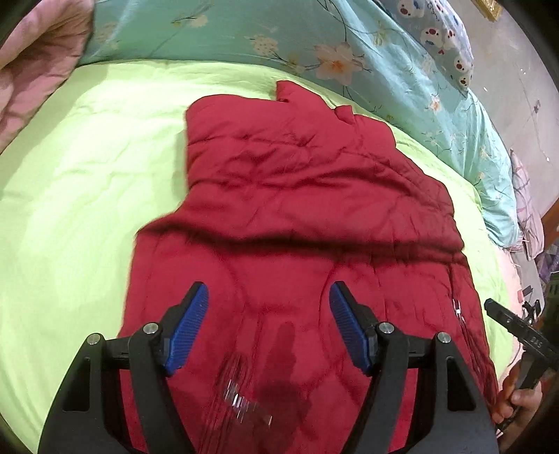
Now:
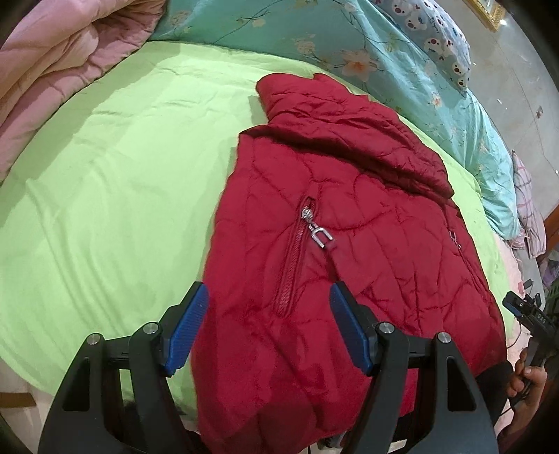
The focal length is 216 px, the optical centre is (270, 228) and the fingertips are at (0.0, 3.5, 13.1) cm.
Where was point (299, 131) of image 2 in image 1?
[221, 225]
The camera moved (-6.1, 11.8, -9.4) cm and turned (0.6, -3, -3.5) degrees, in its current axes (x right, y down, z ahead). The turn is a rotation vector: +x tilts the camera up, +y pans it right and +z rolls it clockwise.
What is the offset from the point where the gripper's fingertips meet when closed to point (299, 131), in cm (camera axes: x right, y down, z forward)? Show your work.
Same point in image 1: (221, 225)
Lens distortion: too large to triangulate
Depth by eye ≈ 24.6 cm
Right of the camera ≈ 3.5 cm
Down from the camera ≈ -12.1 cm
From the fingertips = (right, down, depth) − fingertips = (3.5, -12.1, 24.6) − (0.0, 3.5, 13.1) = (3.5, -15.6, 11.5) cm
Between the fingers? no
